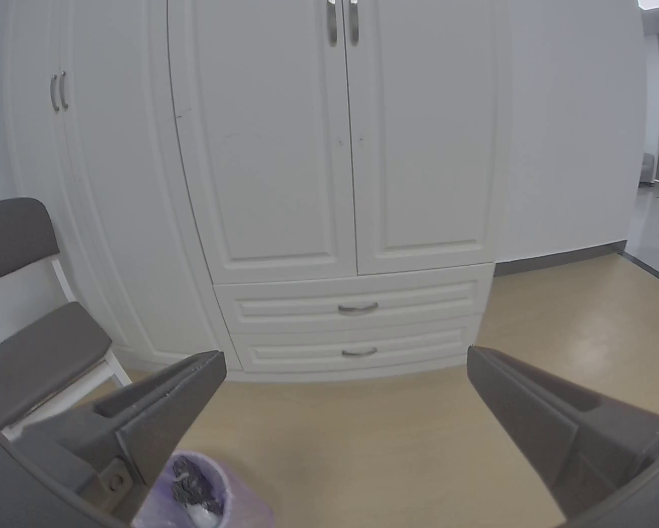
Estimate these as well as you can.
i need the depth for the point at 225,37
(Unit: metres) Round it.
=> 0.40 m.
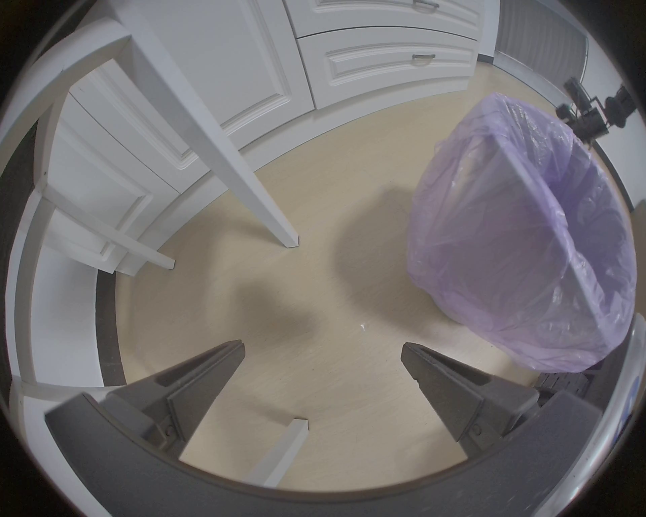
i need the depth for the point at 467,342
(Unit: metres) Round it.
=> 0.21 m.
